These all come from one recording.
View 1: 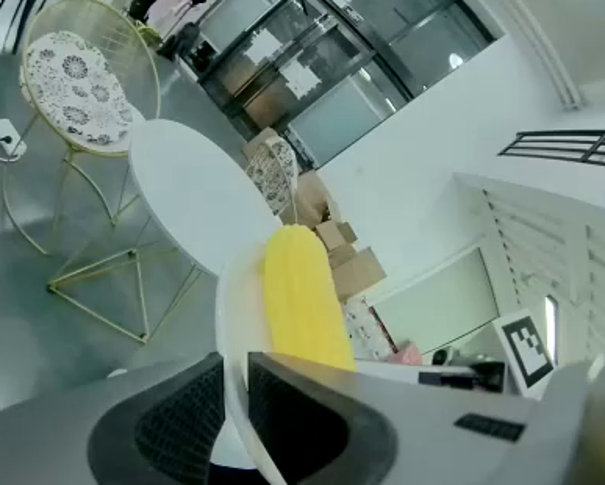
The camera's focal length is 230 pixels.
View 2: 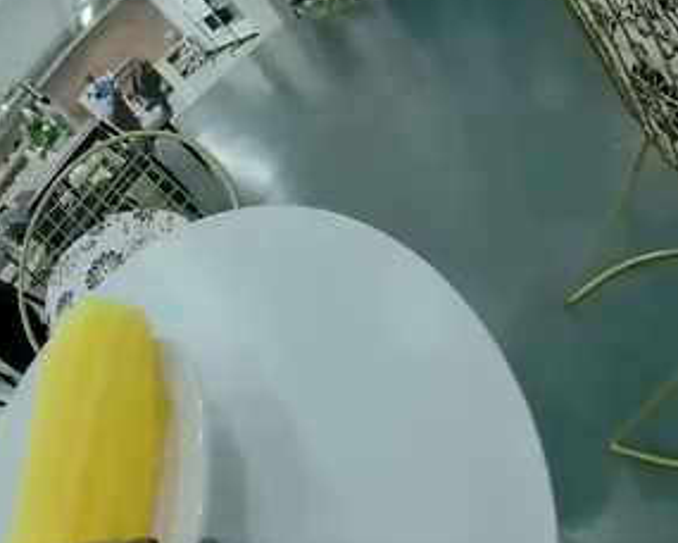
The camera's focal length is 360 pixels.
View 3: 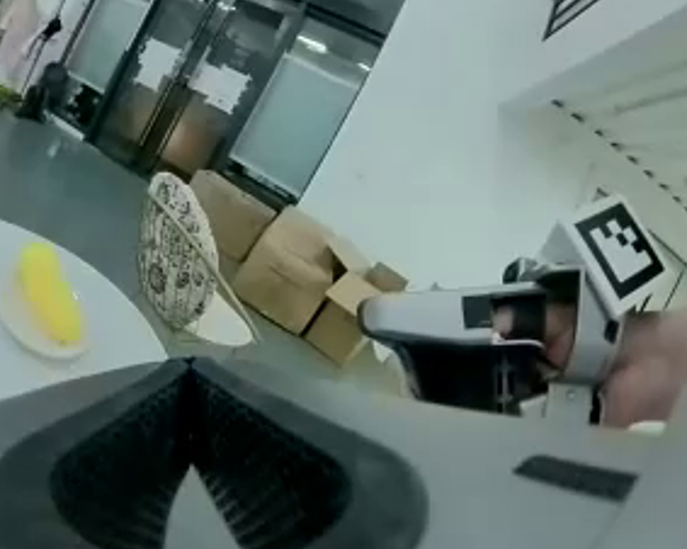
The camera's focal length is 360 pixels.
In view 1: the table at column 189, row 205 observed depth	1.3 feet
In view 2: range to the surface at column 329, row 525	0.3 feet
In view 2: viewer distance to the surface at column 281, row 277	0.6 feet
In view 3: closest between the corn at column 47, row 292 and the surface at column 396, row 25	the corn at column 47, row 292
